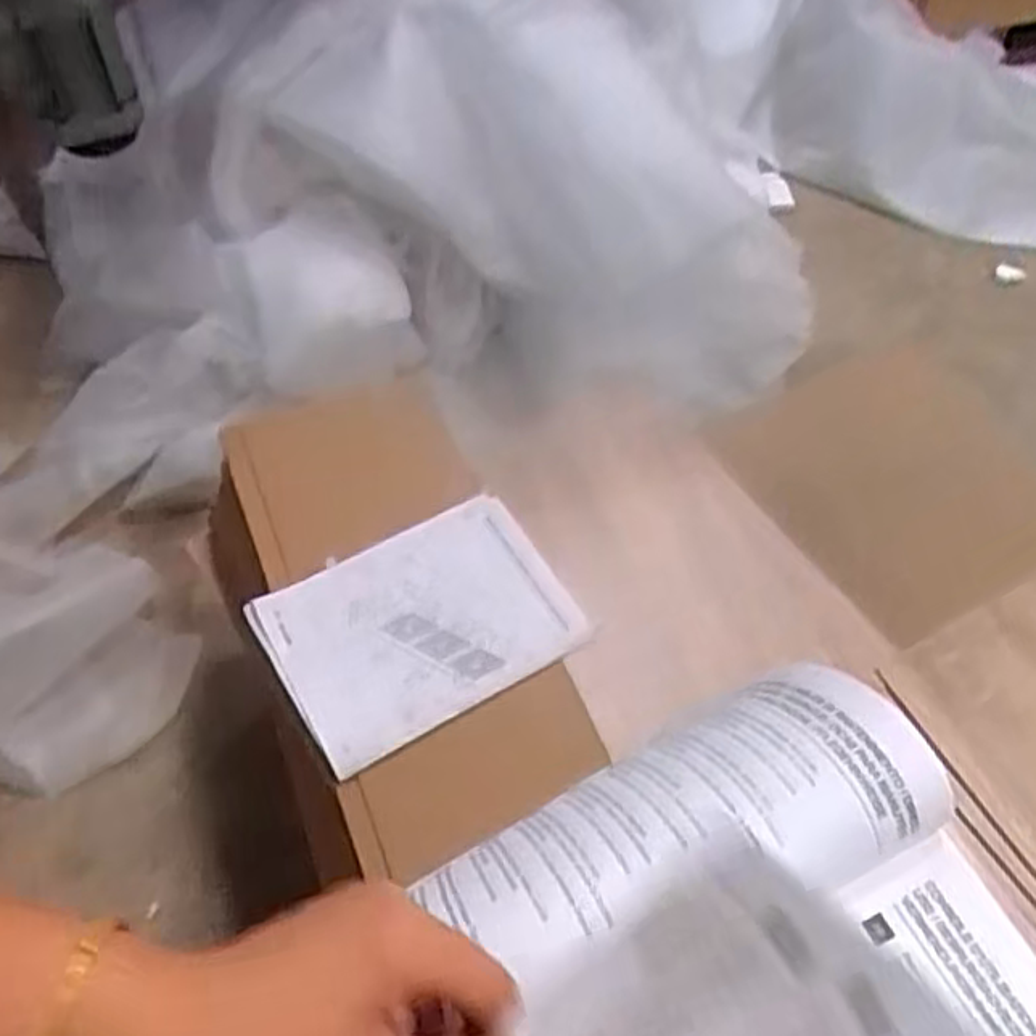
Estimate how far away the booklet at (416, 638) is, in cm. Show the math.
Opposite edges: (290, 699), (542, 558)
Physical size ~ 27.8 cm
Size in pixels = sqrt((542 - 290)**2 + (699 - 558)**2) = 289 px
Focal length ~ 1010 px
Depth = focal length * physical size / size in pixels = 1010 * 27.8 / 289 = 97.2 cm
